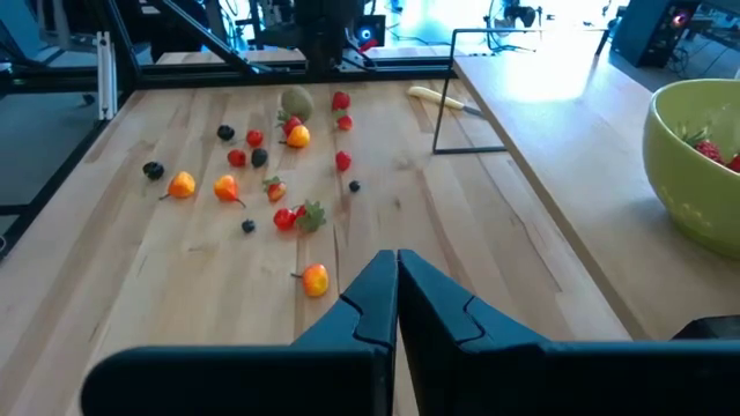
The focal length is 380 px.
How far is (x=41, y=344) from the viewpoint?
33.4 cm

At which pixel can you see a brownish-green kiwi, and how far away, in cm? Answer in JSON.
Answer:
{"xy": [297, 102], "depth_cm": 61.0}

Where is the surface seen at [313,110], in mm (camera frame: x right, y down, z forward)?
(-90, -172, 661)

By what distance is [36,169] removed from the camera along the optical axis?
0.527 m

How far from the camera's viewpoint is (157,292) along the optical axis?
0.377 metres

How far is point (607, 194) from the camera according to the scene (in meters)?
0.278

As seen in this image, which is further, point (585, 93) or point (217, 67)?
point (217, 67)

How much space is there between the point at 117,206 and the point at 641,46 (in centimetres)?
369.2

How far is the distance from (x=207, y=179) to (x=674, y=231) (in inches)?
19.73

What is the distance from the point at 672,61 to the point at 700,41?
0.256 meters

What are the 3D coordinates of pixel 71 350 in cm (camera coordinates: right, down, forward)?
(-26.2, 12.7, 33.1)

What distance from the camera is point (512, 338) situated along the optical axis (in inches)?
2.36

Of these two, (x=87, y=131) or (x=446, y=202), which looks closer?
(x=446, y=202)

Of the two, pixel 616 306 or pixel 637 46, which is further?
pixel 637 46

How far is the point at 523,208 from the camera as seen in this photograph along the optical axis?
0.478m

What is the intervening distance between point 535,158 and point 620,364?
30.6 centimetres

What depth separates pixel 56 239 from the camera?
0.428 metres

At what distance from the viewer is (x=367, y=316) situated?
6.7 cm
